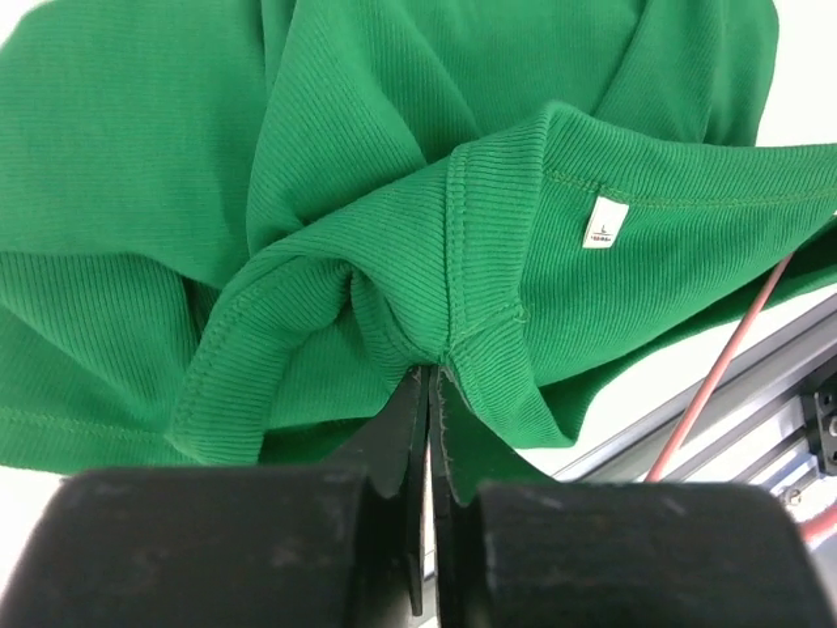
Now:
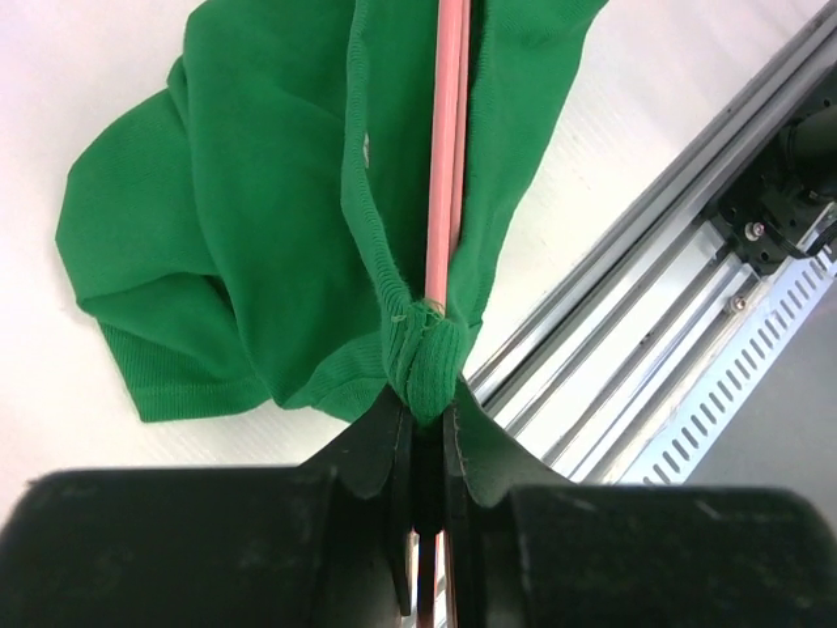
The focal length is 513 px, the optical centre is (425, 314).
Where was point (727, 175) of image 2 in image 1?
[832, 356]
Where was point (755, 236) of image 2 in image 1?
[835, 432]
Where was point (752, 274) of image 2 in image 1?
[814, 468]
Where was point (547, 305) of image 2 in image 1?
[624, 443]
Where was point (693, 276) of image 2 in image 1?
[763, 453]
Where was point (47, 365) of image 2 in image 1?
out of view
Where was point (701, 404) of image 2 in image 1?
hidden
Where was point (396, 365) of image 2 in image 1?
moved
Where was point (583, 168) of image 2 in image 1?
hidden
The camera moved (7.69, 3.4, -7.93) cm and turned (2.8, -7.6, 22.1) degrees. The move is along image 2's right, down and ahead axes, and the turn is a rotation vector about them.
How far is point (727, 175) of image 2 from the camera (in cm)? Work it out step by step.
Match in image 1: (832, 356)
Lens distortion: small
Corrected for the turn = (832, 356) rotated by (-2.8, 7.6, -22.1) degrees = (942, 197)
Shift in x = 942 - 727 = 215 px
Pixels from centre = 942 - 425 = 517 px
Depth = (focal length · move right - pixels from centre · move ahead) / shift = (513 · 7.69 - 517 · (-7.93)) / 215 = (3944.97 - (-4099.81)) / 215 = 8044.78 / 215 = 37.4 cm
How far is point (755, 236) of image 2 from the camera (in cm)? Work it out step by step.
Match in image 1: (835, 432)
Lens distortion: small
Corrected for the turn = (835, 432) rotated by (-2.8, 7.6, -22.1) degrees = (985, 275)
Shift in x = 985 - 755 = 230 px
Pixels from centre = 985 - 425 = 560 px
Depth = (focal length · move right - pixels from centre · move ahead) / shift = (513 · 7.69 - 560 · (-7.93)) / 230 = (3944.97 - (-4440.8)) / 230 = 8385.77 / 230 = 36.5 cm
